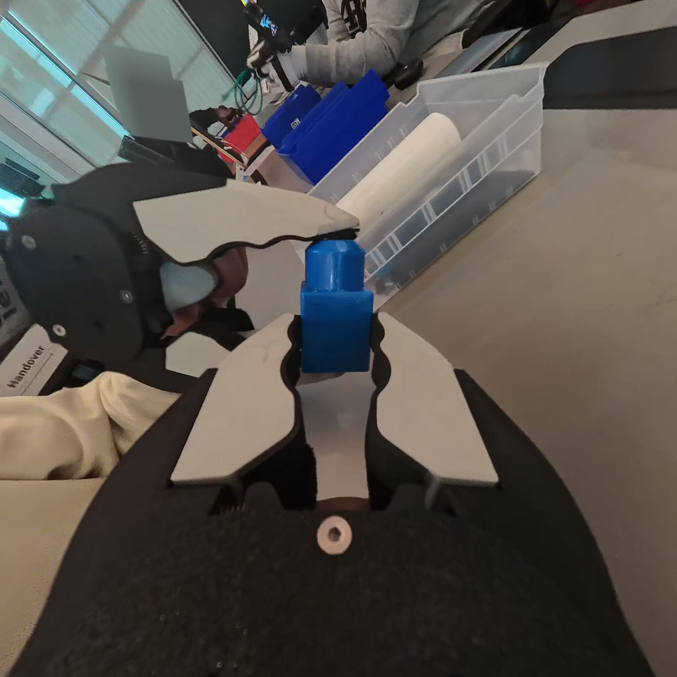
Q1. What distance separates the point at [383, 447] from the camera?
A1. 7.0 cm

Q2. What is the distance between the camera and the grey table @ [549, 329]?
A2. 23.4 cm

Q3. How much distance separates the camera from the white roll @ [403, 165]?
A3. 39.1 cm

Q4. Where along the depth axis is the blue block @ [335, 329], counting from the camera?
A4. 12.4 cm

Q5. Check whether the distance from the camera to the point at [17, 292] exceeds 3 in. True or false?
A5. true

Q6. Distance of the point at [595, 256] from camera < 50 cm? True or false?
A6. true

